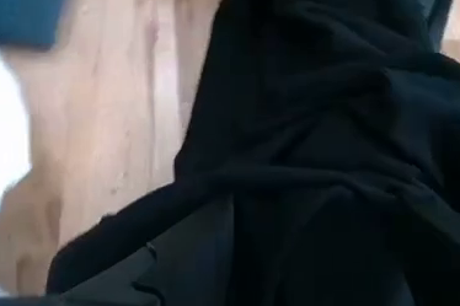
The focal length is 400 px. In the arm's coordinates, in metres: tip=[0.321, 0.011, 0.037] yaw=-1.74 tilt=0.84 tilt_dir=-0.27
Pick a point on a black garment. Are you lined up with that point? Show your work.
Black garment: at (365, 161)
Where the gripper would land if lowered straight down: (320, 206)
Gap right in the picture ≈ 0.013 m
Gap up in the picture ≈ 0.012 m
Picture right, in the arm's axes = (cos(yaw), sin(yaw)) = (cos(-1.74), sin(-1.74)) = (-0.168, -0.986)
Picture up, in the arm's axes = (-sin(yaw), cos(yaw)) = (0.986, -0.168)
Move = gap right × picture right + gap up × picture up = 0.013 × (-0.168, -0.986) + 0.012 × (0.986, -0.168) = (0.010, -0.015) m
New position = tip + move = (0.321, 0.011) + (0.010, -0.015) = (0.331, -0.004) m
Length of the move = √(0.010² + (-0.015)²) = 0.018 m
Lined up (within 0.02 m)? 0.018 < 0.02, so yes
